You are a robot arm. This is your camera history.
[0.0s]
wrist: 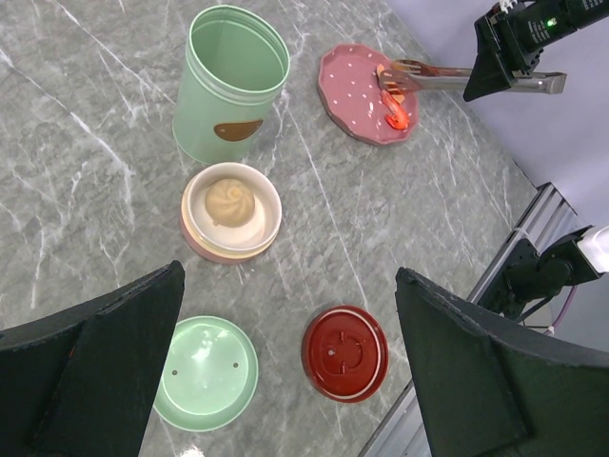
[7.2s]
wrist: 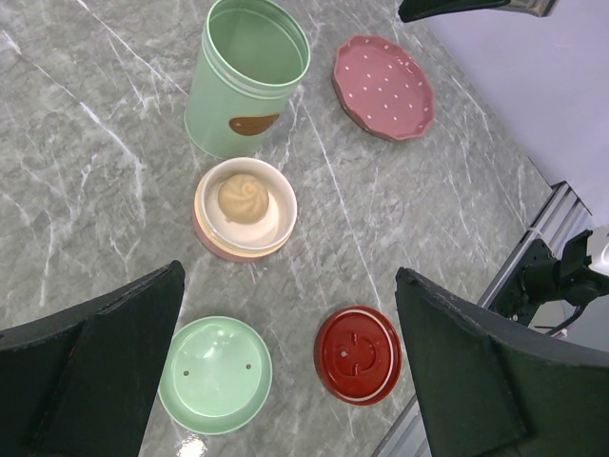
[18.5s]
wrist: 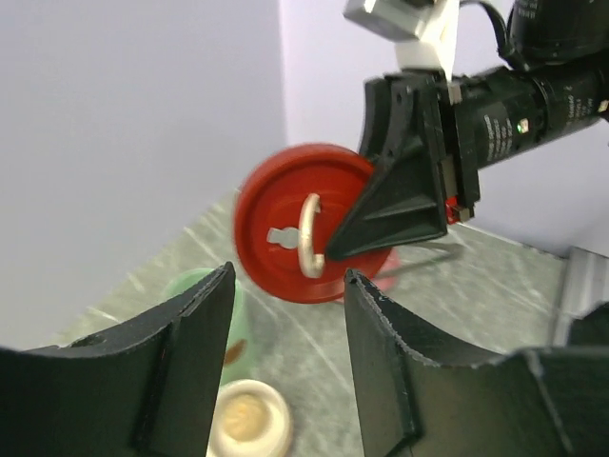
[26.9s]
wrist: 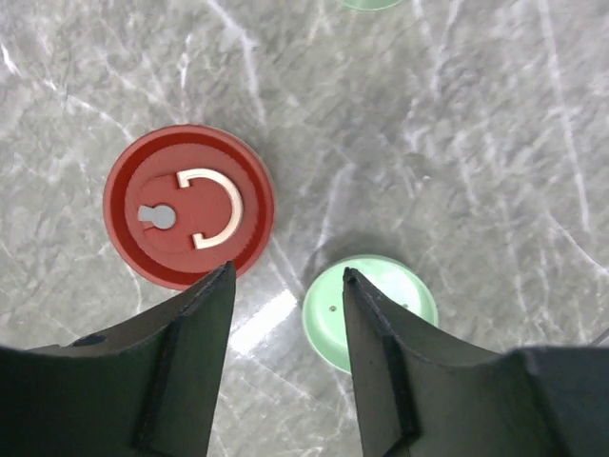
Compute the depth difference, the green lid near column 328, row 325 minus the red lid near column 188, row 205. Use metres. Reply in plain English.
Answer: In this image, the green lid near column 328, row 325 is behind the red lid near column 188, row 205 by roughly 0.09 metres.
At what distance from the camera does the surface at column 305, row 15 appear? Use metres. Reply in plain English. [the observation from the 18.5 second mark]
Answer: Seen from the camera, the surface at column 305, row 15 lies at a depth of 0.77 metres.
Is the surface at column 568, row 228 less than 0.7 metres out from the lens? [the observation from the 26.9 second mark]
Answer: yes
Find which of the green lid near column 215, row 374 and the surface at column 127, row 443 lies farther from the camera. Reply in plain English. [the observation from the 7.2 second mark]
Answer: When the green lid near column 215, row 374 and the surface at column 127, row 443 are compared by camera distance, the farther is the green lid near column 215, row 374.
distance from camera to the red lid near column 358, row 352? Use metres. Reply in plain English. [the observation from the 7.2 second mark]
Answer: The scene depth at the red lid near column 358, row 352 is 0.47 metres.
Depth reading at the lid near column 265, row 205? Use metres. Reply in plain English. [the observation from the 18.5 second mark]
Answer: The estimated depth of the lid near column 265, row 205 from the camera is 0.25 metres.
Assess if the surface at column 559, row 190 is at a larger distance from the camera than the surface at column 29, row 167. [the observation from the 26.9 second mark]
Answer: yes
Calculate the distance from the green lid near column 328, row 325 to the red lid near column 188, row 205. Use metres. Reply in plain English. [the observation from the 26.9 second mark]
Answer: The direct distance between the green lid near column 328, row 325 and the red lid near column 188, row 205 works out to 0.17 metres.
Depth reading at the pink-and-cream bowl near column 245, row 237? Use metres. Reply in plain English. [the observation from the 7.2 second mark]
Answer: Measured from the camera, the pink-and-cream bowl near column 245, row 237 is 0.43 metres away.
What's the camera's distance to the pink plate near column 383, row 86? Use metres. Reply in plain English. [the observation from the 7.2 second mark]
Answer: The estimated depth of the pink plate near column 383, row 86 from the camera is 0.62 metres.
